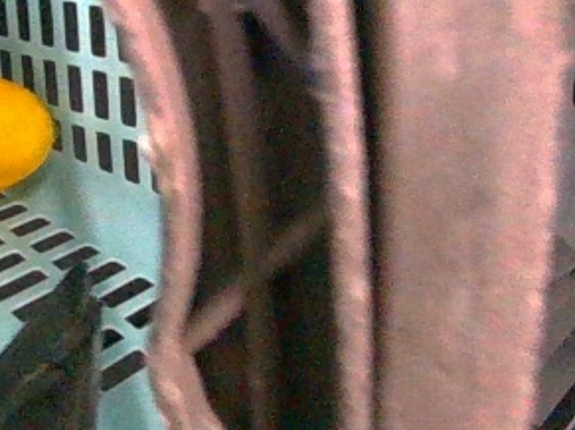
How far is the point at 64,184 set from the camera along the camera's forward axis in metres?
0.346

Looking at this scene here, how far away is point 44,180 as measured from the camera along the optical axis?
0.349m

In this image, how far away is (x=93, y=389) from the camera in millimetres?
98

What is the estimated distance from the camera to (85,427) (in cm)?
9.3

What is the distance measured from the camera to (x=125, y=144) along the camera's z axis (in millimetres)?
322

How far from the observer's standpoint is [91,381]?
94 mm
